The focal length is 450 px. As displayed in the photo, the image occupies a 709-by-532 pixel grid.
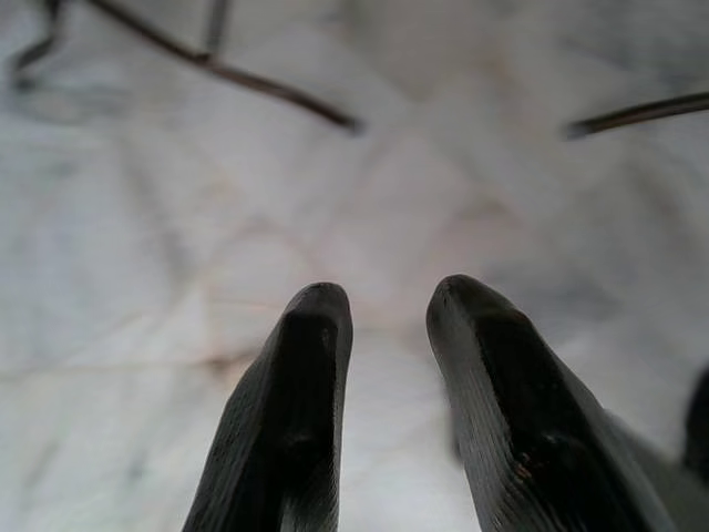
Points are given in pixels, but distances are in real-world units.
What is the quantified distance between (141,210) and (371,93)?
1.468ft

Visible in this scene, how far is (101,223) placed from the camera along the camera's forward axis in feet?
2.594

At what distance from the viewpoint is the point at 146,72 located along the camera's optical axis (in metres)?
0.801

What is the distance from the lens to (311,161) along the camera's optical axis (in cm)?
76.3

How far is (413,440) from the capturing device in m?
0.629

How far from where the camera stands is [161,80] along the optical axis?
31.33 inches

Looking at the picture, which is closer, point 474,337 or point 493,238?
point 474,337

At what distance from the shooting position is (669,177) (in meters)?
0.769

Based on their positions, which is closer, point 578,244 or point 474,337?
point 474,337

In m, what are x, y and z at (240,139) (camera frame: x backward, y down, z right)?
(-0.771, -0.215, -0.201)

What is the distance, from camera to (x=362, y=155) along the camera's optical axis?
76.5 cm

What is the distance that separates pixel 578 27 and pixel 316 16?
457mm

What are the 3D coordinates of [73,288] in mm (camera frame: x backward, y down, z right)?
(-790, 43, -502)

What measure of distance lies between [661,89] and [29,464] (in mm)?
1272

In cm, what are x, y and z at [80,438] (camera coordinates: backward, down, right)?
(-76.7, 29.8, -47.7)

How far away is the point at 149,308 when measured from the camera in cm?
76.6

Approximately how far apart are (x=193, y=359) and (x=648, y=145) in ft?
2.804

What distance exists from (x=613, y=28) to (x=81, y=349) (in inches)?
42.54

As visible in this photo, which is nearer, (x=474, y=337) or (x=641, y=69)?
(x=474, y=337)

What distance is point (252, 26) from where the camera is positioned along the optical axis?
2.590ft

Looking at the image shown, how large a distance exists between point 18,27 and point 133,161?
373 mm
